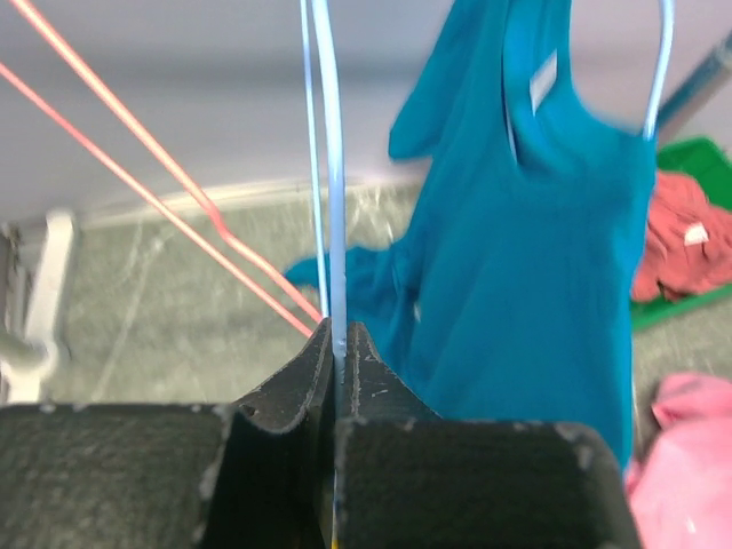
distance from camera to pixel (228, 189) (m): 0.628
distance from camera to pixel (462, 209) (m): 0.360
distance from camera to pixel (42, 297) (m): 0.510
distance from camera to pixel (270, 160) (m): 0.602
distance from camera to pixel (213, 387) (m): 0.511
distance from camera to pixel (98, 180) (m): 0.553
